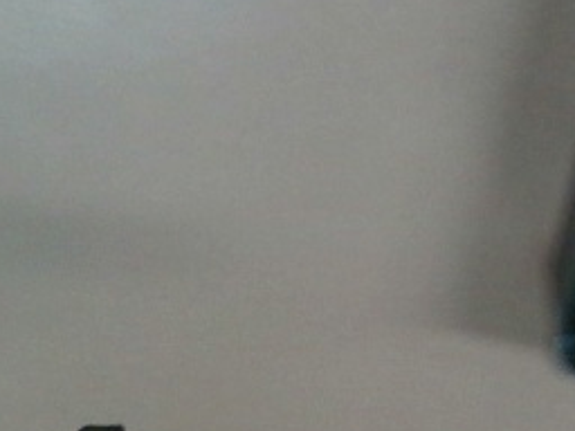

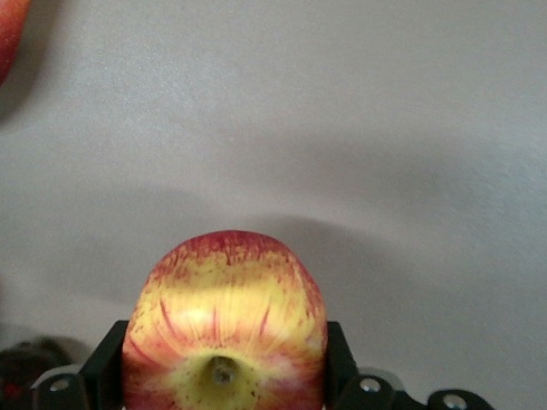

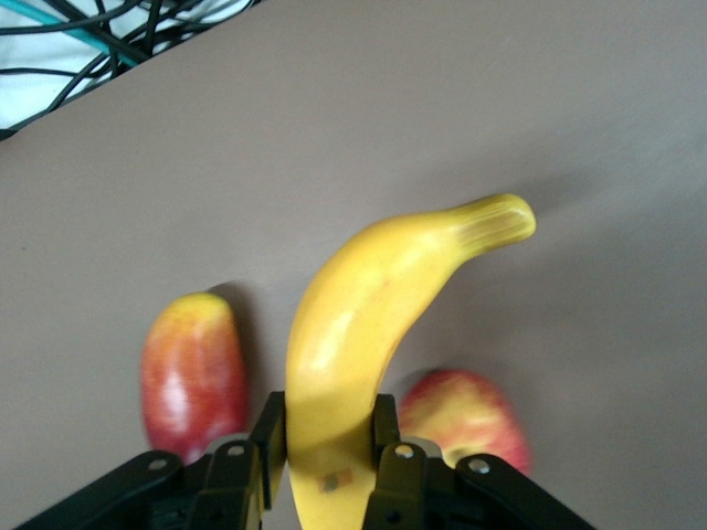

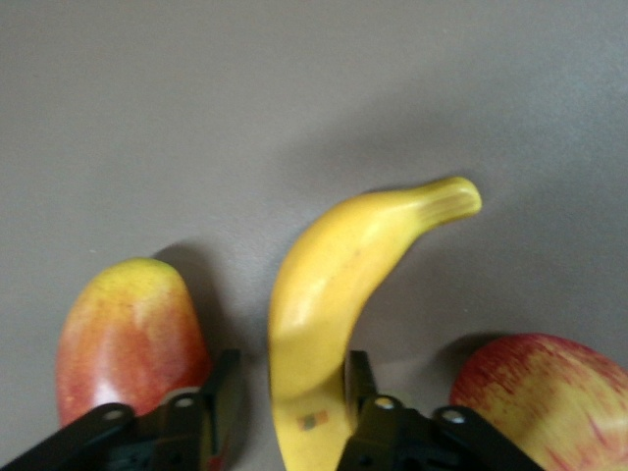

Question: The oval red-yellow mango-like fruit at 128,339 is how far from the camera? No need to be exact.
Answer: 144 mm

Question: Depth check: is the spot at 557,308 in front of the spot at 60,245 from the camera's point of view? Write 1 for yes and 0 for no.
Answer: 1

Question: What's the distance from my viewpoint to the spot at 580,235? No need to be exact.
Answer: 160 mm

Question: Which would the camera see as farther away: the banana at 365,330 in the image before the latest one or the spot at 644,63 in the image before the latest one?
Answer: the spot at 644,63 in the image before the latest one

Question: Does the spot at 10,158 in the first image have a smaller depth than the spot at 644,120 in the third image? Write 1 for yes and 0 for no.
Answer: 0

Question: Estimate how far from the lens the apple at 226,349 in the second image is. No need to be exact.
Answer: 120 mm

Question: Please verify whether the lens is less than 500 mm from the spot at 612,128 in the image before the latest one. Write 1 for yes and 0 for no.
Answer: 1

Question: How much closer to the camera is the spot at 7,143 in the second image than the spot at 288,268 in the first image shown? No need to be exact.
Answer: 275 mm

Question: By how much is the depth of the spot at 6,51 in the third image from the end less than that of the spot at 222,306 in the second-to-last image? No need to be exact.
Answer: 73 mm

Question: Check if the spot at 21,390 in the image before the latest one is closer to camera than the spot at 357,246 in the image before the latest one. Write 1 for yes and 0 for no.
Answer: 0

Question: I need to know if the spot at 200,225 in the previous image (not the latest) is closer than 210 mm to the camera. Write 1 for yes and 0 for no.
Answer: 0

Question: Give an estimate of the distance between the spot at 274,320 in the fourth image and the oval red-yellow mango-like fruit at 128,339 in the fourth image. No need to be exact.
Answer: 56 mm

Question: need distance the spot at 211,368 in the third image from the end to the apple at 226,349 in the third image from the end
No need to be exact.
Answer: 13 mm

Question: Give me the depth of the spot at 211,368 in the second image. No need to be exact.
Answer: 129 mm

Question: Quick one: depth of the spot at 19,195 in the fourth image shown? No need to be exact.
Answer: 199 mm

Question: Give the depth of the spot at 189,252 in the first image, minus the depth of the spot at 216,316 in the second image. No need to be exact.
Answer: 392 mm

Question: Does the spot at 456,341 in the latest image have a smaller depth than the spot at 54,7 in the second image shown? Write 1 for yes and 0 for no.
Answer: 1

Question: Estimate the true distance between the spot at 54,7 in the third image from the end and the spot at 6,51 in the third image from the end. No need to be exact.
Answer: 39 mm

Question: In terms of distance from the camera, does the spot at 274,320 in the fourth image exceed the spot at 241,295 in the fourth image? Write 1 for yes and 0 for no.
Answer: 0

